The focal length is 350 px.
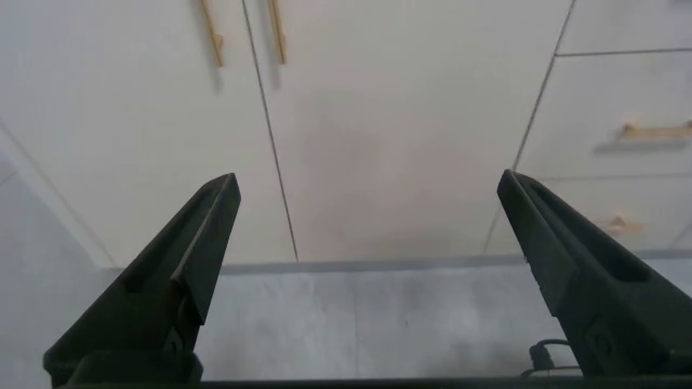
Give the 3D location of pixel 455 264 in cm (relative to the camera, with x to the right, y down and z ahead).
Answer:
(27.6, 16.8, 87.5)

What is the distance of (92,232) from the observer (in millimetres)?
676

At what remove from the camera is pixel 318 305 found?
817 millimetres

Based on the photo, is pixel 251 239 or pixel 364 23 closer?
pixel 364 23

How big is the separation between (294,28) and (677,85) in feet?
1.875

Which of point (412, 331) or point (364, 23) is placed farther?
point (412, 331)

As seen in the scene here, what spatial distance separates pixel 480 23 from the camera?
1.461ft

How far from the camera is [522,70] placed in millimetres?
490

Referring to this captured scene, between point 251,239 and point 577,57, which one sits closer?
point 577,57

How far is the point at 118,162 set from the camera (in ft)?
1.865

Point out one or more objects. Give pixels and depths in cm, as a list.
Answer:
- cabinet doors (400, 129): 54.7 cm

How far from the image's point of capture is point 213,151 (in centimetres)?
56.5

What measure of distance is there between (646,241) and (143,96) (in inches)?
40.94

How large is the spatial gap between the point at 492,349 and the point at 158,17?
0.817 meters

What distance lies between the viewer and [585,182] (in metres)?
0.641

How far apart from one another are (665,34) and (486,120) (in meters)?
0.248

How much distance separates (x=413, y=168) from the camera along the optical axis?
602 mm

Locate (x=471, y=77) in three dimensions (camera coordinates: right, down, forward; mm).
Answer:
(179, -170, 494)
